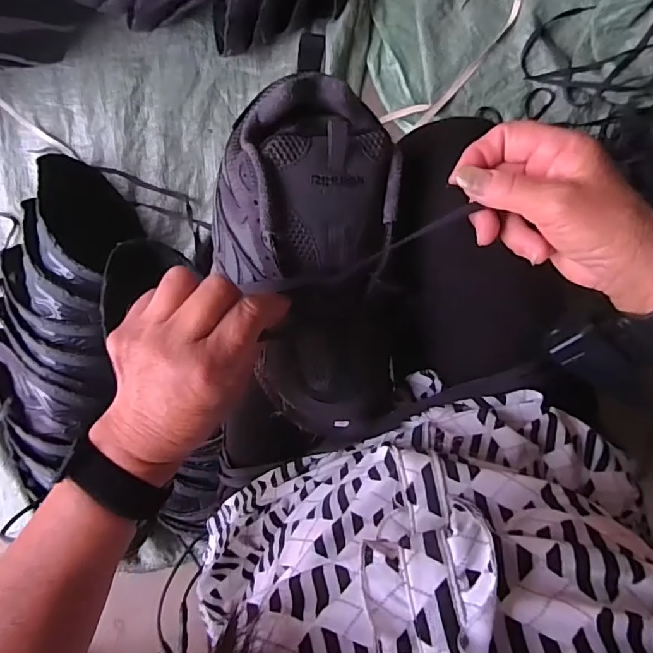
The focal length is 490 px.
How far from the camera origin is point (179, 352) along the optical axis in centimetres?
26.0

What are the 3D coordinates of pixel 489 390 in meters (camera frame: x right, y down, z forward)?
(0.119, 0.047, 0.361)

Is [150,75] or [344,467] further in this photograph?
[150,75]

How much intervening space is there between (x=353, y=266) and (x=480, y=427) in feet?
0.471

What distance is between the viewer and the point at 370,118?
1.156 feet

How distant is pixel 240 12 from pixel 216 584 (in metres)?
0.657

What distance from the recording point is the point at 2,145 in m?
0.762

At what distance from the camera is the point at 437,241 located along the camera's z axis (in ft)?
1.118

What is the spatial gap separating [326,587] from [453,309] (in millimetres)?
208

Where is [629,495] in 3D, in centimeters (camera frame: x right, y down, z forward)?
(20.5, 11.4, 33.4)

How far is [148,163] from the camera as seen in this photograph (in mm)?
748

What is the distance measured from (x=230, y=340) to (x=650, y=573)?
0.746 feet

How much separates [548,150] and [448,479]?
199 mm

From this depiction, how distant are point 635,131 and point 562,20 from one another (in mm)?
190

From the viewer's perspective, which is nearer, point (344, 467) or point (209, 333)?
point (209, 333)

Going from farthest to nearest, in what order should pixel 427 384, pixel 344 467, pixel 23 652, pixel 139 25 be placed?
pixel 139 25 > pixel 427 384 > pixel 344 467 > pixel 23 652

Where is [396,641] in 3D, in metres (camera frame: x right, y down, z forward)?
(0.030, 0.134, 0.209)

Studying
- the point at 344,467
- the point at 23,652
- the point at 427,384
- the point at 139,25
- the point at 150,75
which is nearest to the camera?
the point at 23,652

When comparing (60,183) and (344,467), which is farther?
(60,183)

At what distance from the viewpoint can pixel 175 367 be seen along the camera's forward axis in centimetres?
26.1

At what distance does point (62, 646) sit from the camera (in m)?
0.281

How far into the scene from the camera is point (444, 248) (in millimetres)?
343

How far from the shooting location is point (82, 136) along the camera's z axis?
2.476ft
